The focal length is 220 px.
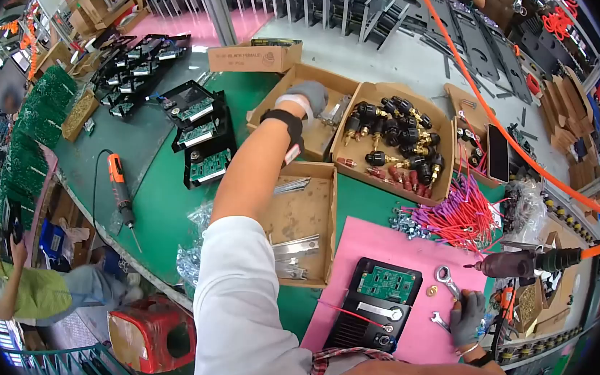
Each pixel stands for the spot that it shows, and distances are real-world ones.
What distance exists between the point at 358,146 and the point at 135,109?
2.251ft

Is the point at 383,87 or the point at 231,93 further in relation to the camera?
the point at 231,93

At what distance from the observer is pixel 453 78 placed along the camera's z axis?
547mm

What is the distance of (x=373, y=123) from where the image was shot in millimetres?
458

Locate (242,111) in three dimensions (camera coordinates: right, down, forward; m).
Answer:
(-0.141, -0.186, 0.513)

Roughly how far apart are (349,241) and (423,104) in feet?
1.247

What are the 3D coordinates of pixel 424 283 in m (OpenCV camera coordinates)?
(0.254, 0.199, 0.371)

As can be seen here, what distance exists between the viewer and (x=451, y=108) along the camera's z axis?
1.654 feet

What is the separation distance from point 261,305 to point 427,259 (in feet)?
1.177

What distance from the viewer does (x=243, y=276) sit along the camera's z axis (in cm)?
19.5

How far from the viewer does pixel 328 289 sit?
376mm

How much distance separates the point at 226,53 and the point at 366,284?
533mm

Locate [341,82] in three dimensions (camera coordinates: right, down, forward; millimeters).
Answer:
(95, -237, 457)

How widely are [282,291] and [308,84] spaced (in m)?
0.387

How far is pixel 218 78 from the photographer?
557mm

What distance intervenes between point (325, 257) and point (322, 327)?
137mm

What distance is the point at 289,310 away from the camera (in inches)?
15.02

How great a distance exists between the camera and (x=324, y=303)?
362mm

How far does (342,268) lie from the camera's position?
1.282 feet
